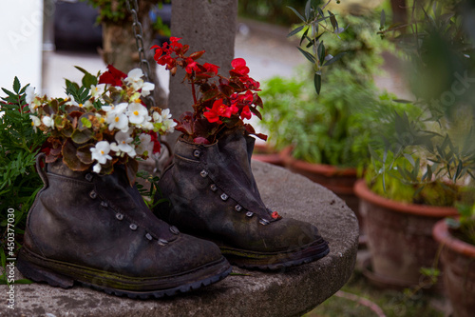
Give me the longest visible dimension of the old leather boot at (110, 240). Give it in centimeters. 26.8 cm.
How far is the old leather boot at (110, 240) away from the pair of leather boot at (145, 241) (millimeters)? 46 mm.
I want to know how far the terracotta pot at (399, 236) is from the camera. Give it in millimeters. 2479 mm.
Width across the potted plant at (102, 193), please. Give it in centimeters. 29.7 cm.
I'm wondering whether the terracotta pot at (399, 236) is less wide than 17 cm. No.
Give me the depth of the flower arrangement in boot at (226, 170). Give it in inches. 46.2 in.
